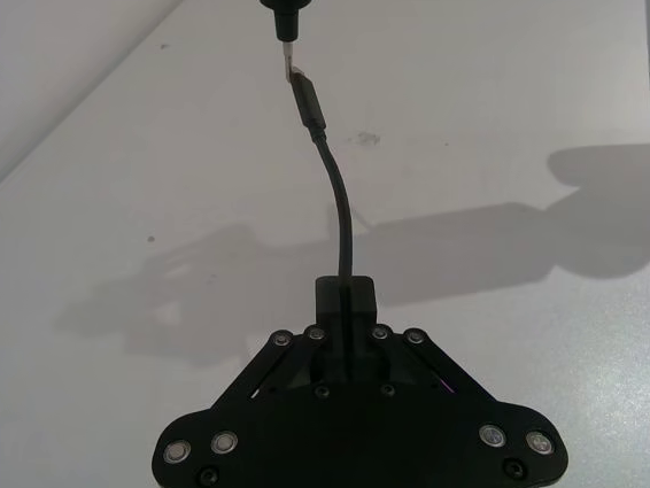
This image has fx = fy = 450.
The camera's distance to point (70, 277) comes out to 13.5 inches.
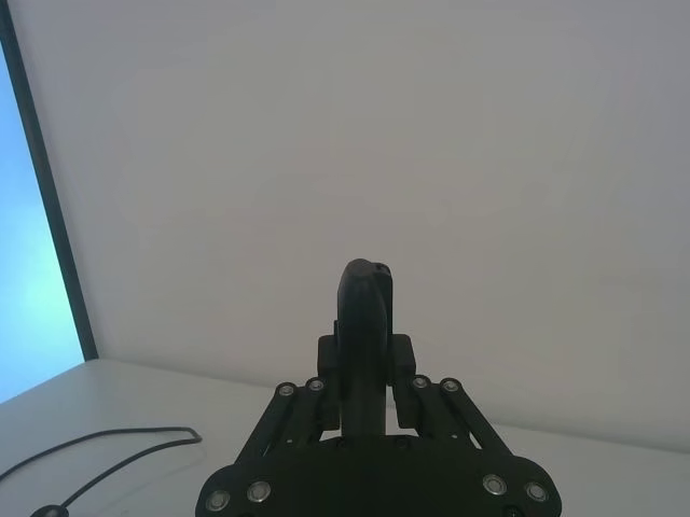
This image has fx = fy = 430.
The camera's distance to point (486, 149) comes out to 17.2 inches.
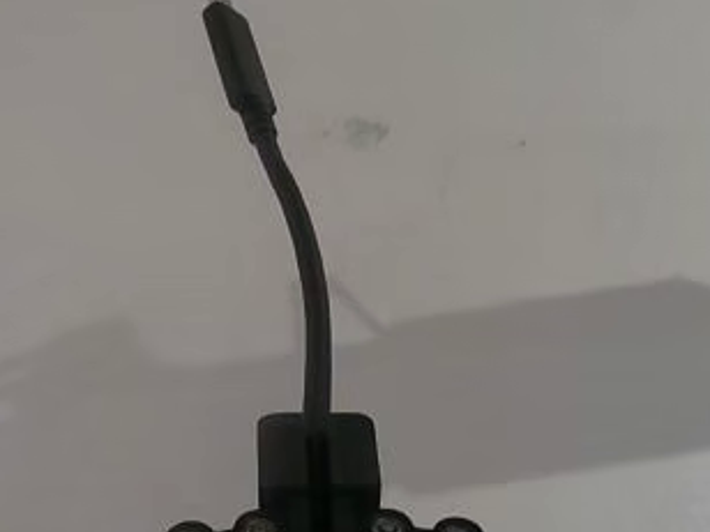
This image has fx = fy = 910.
The camera's distance to point (655, 445) comes out to 11.4 inches.
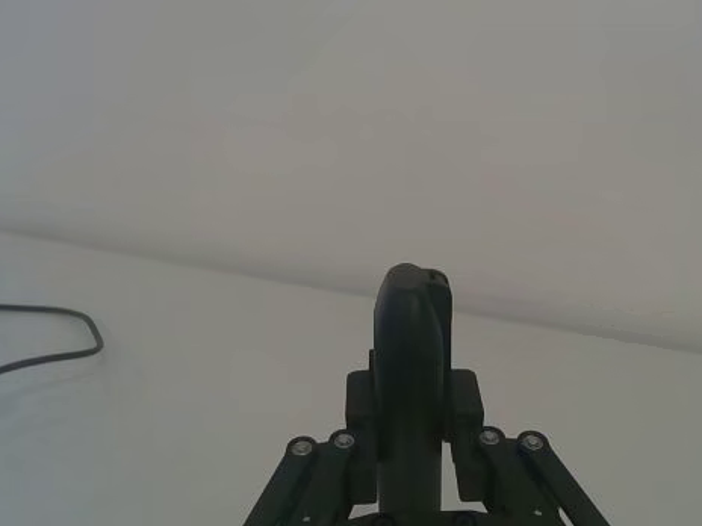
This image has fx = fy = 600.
The camera's distance to point (692, 470) comes out to 13.4 inches.
